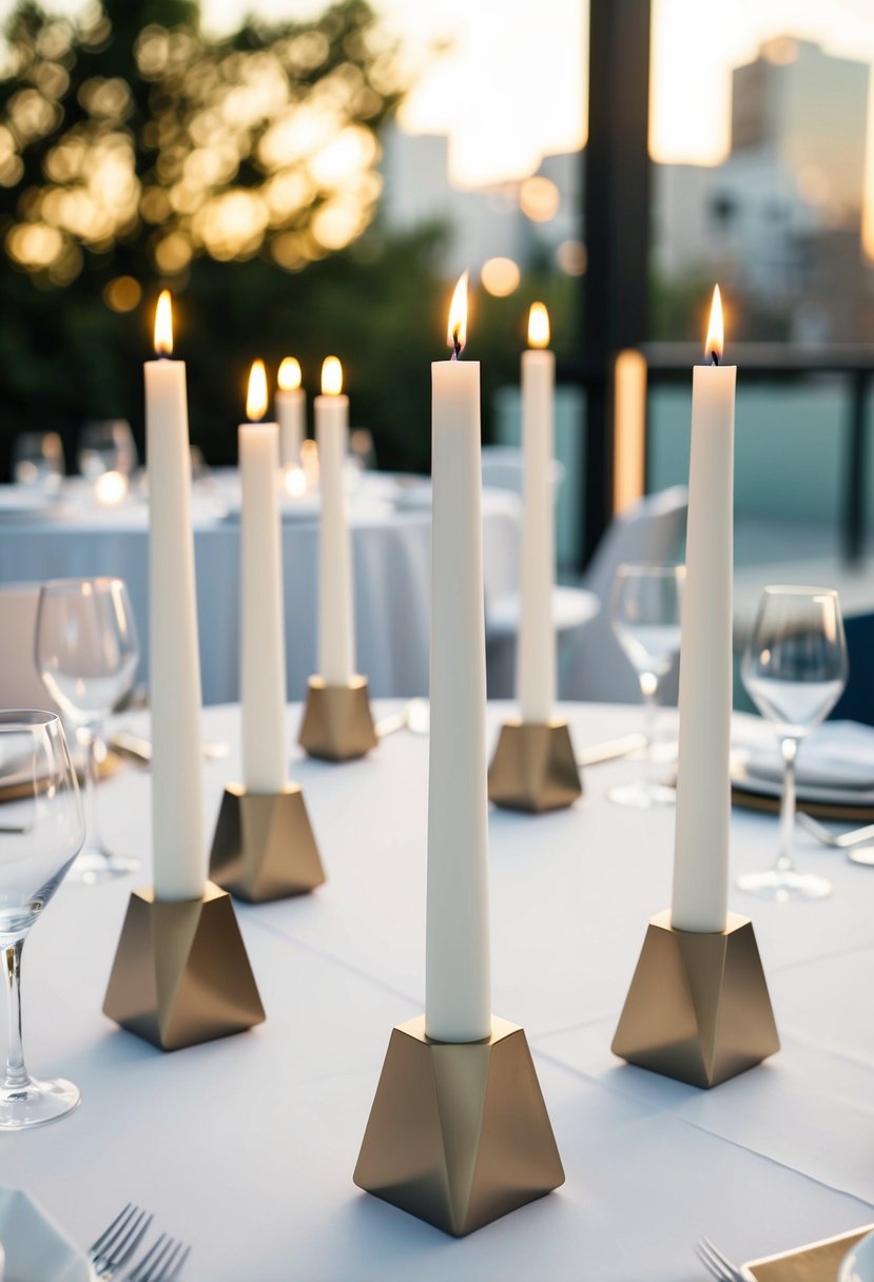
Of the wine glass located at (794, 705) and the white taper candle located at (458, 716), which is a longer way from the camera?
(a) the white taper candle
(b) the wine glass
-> (b)
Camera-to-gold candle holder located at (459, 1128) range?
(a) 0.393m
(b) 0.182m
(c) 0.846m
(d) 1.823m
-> (c)
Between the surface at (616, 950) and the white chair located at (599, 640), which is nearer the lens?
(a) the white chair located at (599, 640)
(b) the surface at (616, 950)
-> (b)
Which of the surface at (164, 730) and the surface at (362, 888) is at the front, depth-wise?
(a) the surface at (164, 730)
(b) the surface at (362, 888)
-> (a)
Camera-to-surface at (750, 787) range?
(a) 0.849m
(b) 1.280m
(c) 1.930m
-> (b)
